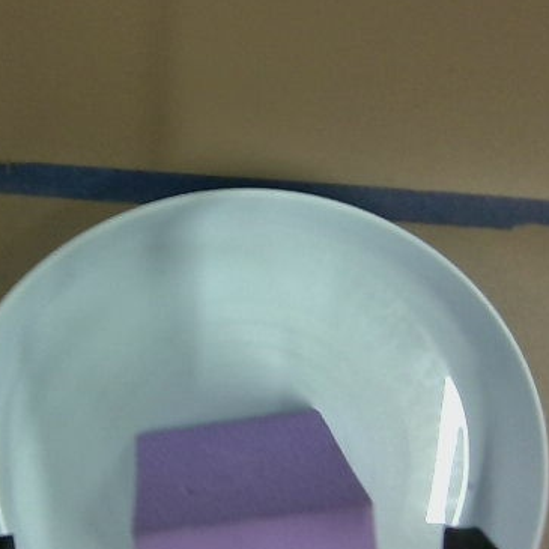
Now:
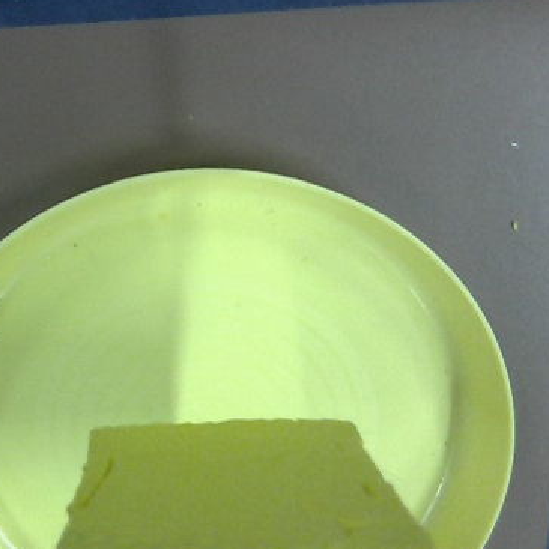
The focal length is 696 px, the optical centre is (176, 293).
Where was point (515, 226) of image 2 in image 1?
out of view
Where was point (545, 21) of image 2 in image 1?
out of view
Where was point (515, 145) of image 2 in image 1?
out of view
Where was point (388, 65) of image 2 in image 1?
out of view
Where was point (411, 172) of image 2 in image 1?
out of view
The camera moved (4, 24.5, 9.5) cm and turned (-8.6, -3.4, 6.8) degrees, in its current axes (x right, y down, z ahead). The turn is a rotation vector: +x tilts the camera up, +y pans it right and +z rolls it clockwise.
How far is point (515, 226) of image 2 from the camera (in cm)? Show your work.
Match in image 1: out of view, so can't triangulate
Depth ≈ 21.2 cm
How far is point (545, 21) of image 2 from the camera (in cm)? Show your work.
Match in image 1: out of view, so can't triangulate
Depth ≈ 19.2 cm
